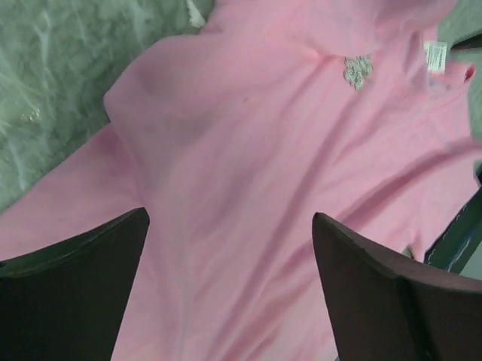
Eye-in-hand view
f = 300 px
<question>lateral delta fingertips to the garment near 239,134</question>
<answer>0.2 inches to the right.</answer>
<question>Robot self-check: advance 8 inches in gripper direction; still short of the garment near 239,134?</question>
<answer>No.</answer>
